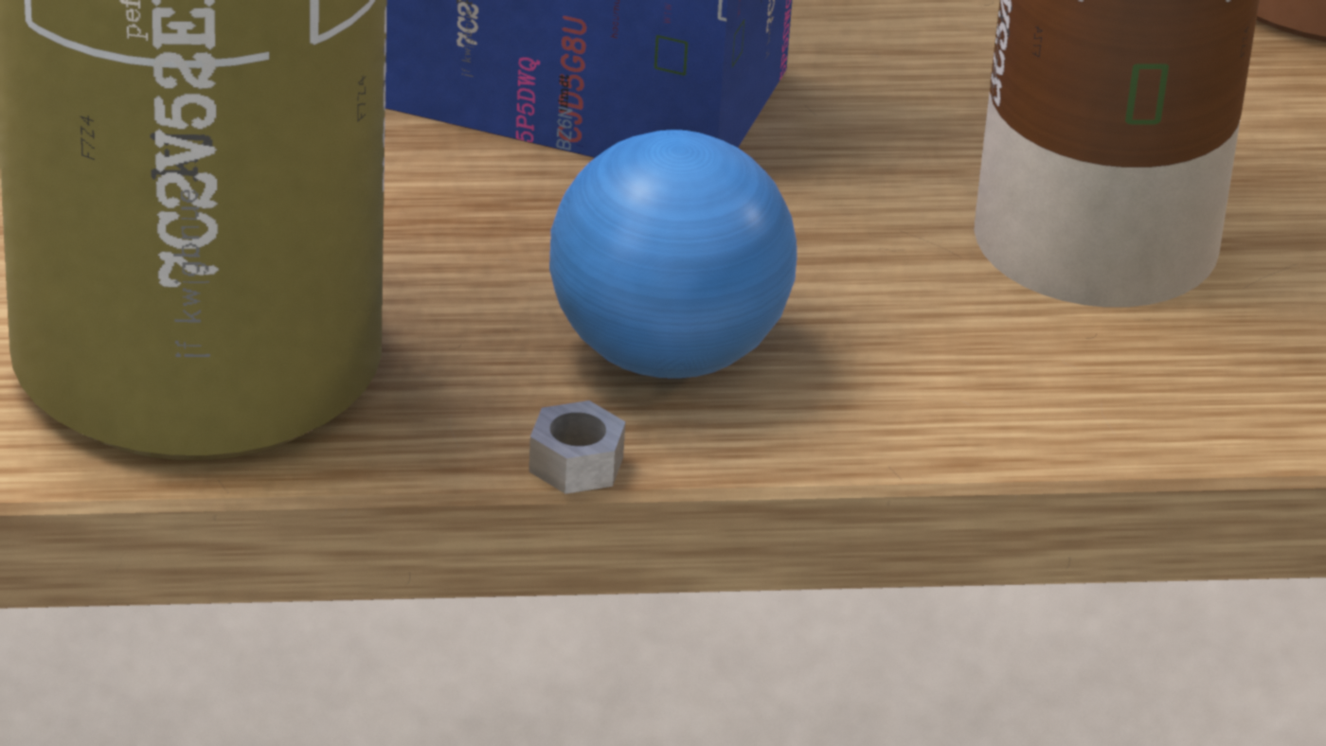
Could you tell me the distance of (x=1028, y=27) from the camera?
970mm

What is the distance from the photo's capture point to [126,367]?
0.913 metres

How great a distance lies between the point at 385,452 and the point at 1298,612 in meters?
1.441

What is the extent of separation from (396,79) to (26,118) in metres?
0.171

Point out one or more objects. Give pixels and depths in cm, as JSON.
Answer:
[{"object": "ball", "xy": [672, 254], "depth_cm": 93.0}]

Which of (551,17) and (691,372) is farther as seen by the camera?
(551,17)

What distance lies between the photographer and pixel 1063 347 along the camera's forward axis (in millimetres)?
986

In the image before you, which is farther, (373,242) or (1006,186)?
(1006,186)

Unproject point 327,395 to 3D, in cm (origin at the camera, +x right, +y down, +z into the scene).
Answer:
(-7.5, 0.5, 93.3)

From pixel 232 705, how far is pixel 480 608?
155 millimetres

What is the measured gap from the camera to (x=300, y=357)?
3.021ft

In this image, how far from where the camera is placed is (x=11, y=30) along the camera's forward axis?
88.3cm

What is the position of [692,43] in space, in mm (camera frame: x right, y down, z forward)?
(7, -80, 1011)

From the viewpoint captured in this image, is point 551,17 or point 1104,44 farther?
point 551,17

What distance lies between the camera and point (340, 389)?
36.89 inches

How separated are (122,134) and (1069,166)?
0.761ft

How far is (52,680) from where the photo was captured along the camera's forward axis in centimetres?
221.7

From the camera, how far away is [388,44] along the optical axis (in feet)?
3.417
